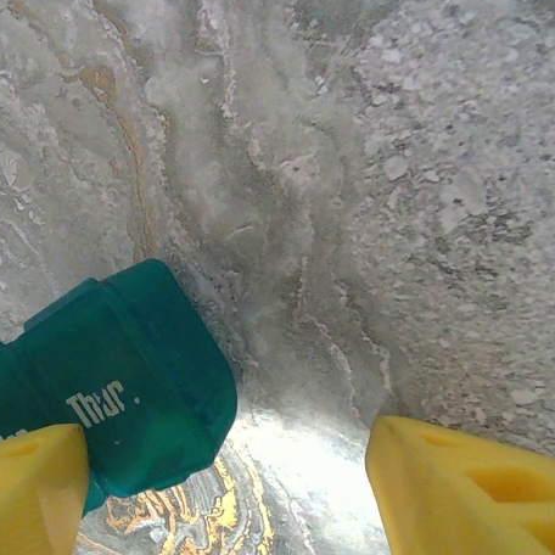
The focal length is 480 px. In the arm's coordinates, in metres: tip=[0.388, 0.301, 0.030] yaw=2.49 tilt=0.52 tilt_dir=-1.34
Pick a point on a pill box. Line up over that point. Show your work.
Pill box: pixel (115, 385)
Spot straight below the gripper: (231, 443)
Gap right in the image: about -0.019 m
Gap up in the image: about 0.013 m
Image right, in the arm's axes = (cos(yaw), sin(yaw)) = (cos(2.49), sin(2.49)) = (-0.795, 0.606)
Image up, in the arm's axes = (-sin(yaw), cos(yaw)) = (-0.606, -0.795)
Move = gap right * image right + gap up * image up = -0.019 * (-0.795, 0.606) + 0.013 * (-0.606, -0.795) = (0.007, -0.022) m
New position = tip + move = (0.388, 0.301) + (0.007, -0.022) = (0.395, 0.279) m
Distance to move = sqrt(0.007^2 + (-0.022)^2) = 0.023 m
Lined up to begin with (within 0.02 m)? 0.023 >= 0.02, so no
